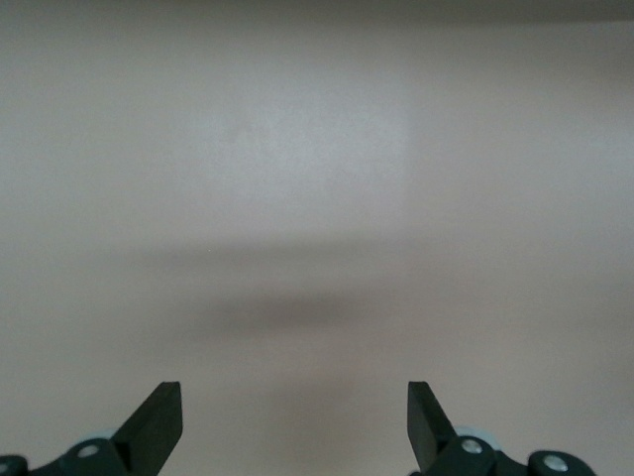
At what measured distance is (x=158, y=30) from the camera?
0.473 m

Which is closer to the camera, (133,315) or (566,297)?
(133,315)

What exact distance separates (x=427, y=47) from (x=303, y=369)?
1.555ft

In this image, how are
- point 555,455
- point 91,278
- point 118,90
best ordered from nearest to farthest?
point 555,455 < point 118,90 < point 91,278

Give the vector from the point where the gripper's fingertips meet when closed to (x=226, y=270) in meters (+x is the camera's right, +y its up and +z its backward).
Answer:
(-0.119, 0.024, -0.365)

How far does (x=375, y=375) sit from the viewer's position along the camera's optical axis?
22.40 inches

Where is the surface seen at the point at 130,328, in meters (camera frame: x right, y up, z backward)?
(-0.264, -0.120, -0.531)

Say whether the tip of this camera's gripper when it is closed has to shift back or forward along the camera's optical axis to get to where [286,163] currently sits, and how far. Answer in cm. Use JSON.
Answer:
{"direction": "forward", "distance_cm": 34.7}

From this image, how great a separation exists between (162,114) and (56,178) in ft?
0.529

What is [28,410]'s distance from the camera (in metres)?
0.536

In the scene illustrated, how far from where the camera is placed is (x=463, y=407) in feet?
1.927

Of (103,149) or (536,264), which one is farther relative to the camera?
(536,264)

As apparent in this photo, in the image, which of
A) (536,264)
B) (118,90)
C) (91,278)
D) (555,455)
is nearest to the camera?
(555,455)

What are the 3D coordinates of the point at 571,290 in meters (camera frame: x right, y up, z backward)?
(0.377, -0.072, -0.572)

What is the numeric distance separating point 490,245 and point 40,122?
623 millimetres

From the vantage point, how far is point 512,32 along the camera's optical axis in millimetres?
504

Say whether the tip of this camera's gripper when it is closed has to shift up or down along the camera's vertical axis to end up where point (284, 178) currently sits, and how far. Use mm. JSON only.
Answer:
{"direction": "up", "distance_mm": 147}

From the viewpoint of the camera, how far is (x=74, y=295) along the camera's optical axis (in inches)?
20.37

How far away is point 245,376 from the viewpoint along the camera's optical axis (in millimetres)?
554

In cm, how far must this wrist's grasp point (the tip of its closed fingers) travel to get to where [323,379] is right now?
42.3

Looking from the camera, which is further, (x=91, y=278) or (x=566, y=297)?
(x=566, y=297)

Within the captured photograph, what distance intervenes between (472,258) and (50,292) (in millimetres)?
587

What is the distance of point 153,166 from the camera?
49.9cm

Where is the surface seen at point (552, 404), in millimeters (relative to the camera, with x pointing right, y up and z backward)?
(366, -255, -599)

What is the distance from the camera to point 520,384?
590mm

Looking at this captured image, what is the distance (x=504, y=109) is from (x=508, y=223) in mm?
158

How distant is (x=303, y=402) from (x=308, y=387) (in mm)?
25
